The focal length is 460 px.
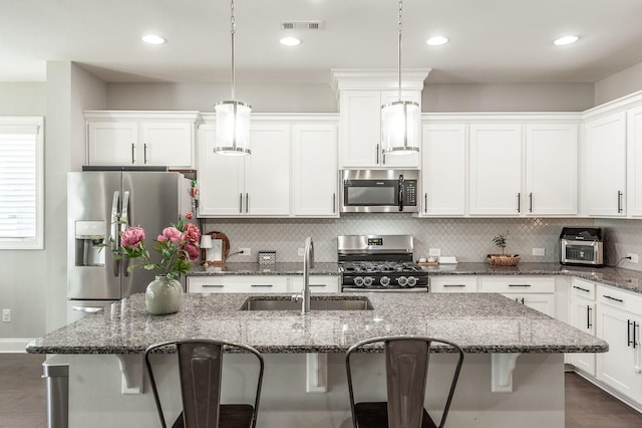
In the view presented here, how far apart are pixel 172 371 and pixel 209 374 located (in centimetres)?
60

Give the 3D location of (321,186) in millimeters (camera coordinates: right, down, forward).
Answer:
(5, -267, 4402)

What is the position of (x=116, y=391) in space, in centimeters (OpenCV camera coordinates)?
(-94, 81, 209)

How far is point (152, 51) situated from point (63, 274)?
2145 mm

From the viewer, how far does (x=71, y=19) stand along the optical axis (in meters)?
3.17

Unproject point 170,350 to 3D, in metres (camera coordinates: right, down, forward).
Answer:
(-0.58, 0.52, 1.74)

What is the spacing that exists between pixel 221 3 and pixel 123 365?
7.23ft

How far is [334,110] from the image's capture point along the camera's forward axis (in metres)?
4.73

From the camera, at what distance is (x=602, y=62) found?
4070 mm

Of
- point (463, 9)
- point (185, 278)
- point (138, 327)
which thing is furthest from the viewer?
point (185, 278)

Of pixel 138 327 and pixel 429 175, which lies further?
pixel 429 175

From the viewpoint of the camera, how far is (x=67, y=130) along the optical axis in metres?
4.09

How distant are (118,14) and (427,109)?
9.76 feet

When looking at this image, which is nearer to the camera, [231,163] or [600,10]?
[600,10]

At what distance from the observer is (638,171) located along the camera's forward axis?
11.8ft

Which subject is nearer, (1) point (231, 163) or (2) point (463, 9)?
(2) point (463, 9)

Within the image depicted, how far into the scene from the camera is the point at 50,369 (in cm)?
207

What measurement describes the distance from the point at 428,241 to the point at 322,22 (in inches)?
98.7

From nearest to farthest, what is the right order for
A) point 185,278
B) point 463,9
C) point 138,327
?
point 138,327 < point 463,9 < point 185,278

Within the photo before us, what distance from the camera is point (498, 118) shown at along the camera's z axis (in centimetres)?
438

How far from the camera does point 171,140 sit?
4.33m

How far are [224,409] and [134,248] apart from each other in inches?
33.7

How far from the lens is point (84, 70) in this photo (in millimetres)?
4316
